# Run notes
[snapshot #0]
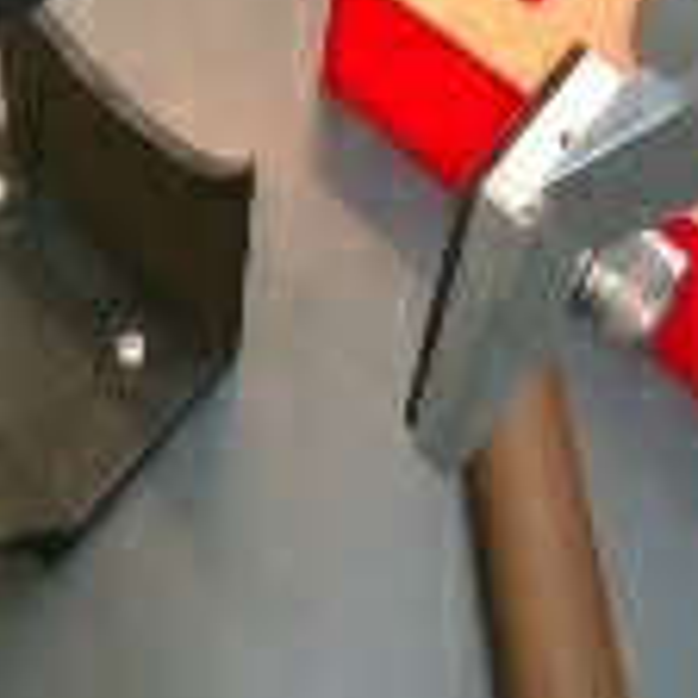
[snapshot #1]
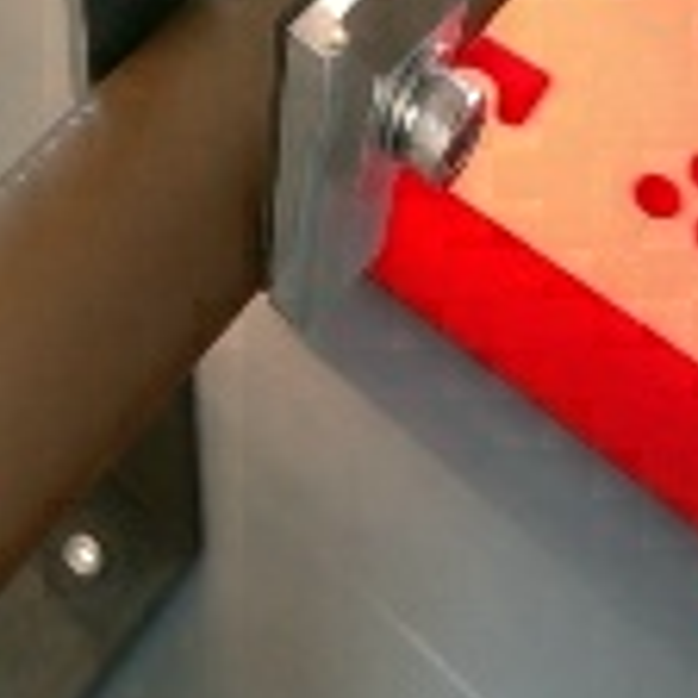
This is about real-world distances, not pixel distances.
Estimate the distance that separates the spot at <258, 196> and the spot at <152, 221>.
18 millimetres
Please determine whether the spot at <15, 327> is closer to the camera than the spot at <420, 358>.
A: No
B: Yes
B
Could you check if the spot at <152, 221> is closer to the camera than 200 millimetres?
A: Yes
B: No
A
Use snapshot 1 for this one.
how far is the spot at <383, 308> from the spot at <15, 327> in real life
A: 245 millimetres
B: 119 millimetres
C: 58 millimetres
A
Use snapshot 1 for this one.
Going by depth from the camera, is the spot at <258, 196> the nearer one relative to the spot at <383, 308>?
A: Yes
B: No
A
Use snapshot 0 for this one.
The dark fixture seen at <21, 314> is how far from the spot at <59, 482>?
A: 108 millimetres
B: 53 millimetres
B
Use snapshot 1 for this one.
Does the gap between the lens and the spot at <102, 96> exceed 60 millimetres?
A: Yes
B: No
A
